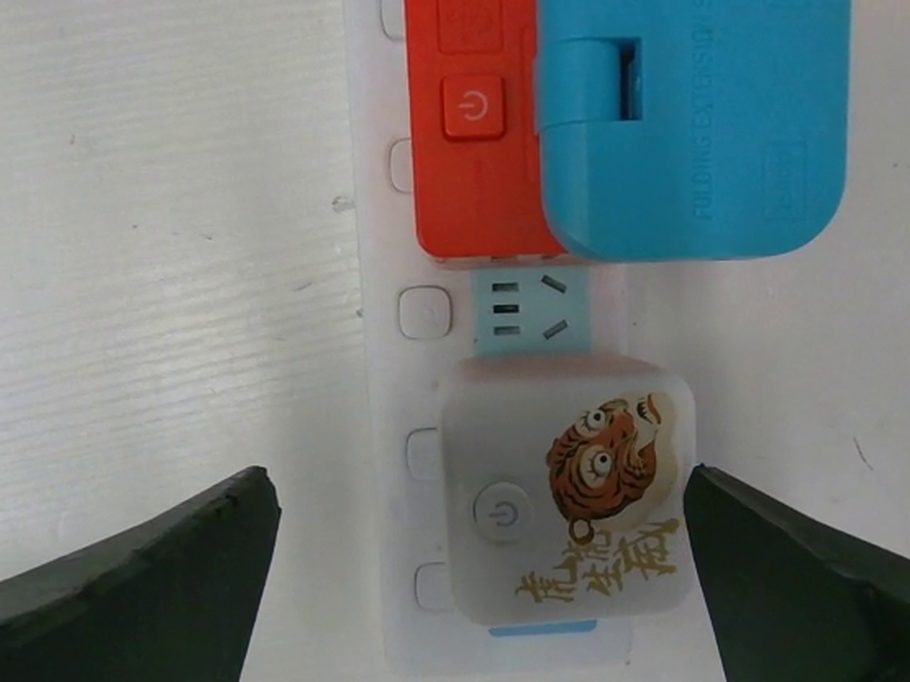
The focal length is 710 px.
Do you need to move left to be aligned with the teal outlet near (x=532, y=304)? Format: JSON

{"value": false}

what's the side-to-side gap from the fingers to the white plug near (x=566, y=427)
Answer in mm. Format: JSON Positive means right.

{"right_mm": 18}

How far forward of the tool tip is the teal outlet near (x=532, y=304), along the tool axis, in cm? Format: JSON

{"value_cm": 7.0}

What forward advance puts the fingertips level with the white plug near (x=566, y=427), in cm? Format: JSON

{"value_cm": 1.0}

